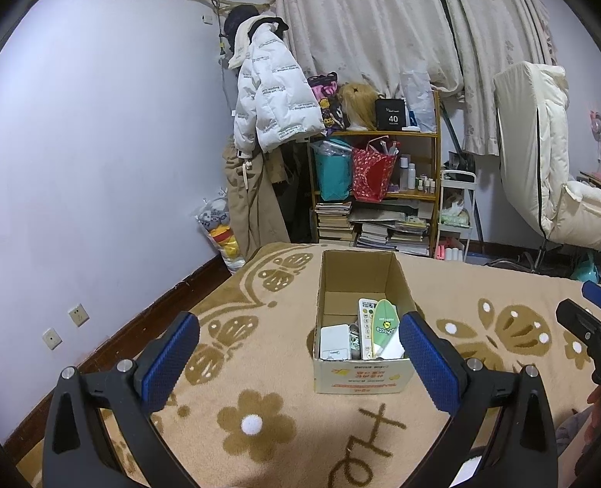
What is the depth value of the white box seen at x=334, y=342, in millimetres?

approx. 355 mm

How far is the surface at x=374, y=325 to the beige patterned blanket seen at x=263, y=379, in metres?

approx. 0.197 m

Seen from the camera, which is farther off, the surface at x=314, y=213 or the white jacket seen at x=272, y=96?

the surface at x=314, y=213

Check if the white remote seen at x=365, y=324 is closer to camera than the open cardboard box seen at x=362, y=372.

no

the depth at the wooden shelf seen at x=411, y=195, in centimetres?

approx. 111.7 cm

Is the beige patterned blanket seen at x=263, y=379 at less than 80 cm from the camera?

yes

